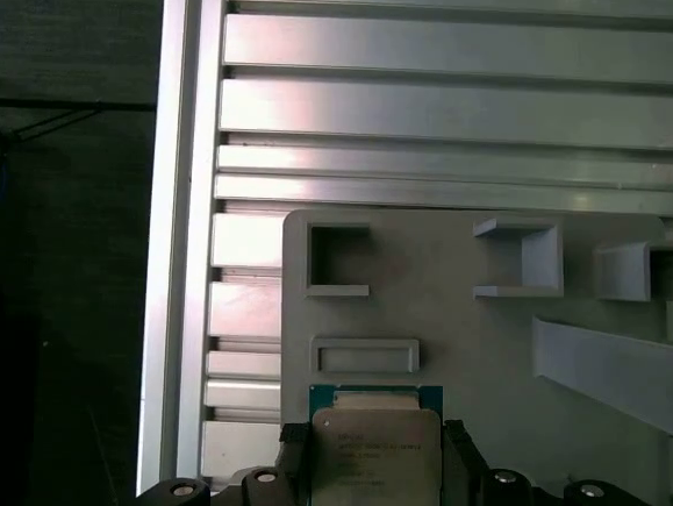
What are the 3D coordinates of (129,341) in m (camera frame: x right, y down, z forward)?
(-0.494, 0.211, 1.107)

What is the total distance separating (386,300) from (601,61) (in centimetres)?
19.2

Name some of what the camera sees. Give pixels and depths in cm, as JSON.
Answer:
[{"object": "cpu", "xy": [371, 471], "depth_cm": 14.9}]

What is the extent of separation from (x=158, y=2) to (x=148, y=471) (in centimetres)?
124.1

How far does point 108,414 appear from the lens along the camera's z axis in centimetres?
109.3

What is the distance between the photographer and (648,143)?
267 mm

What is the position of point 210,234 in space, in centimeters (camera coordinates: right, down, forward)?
(-7.3, -1.1, 27.1)

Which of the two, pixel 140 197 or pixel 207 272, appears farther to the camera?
pixel 140 197

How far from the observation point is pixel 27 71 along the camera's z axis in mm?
1184

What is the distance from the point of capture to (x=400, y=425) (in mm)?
150

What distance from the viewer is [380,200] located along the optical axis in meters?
0.269

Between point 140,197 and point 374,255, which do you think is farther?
point 140,197

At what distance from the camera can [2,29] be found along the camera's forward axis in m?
1.194

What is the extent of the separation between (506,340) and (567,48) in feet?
0.580

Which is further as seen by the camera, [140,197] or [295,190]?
[140,197]

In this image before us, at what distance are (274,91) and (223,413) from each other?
190mm

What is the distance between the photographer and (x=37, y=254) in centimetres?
113.1

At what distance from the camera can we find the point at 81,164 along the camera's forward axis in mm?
1147
